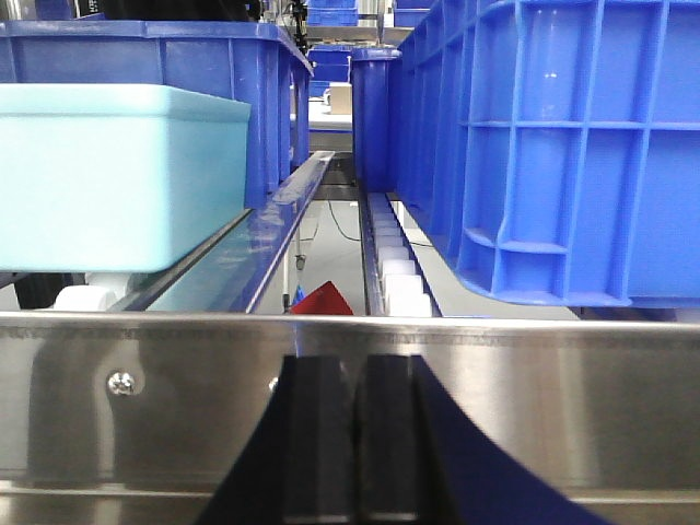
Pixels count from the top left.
### Measure how far the point at (680,150) and the point at (48,371) are from each other. (Unit: millimetres)
Best guess: 273 mm.

### Measure how far the point at (356,455) and the point at (568,36) are from each other. (Unit: millimetres)
Best guess: 205 mm.

### Measure how far the point at (457,324) and the point at (596,158) are from each other. (Unit: millimetres)
Best guess: 102 mm.

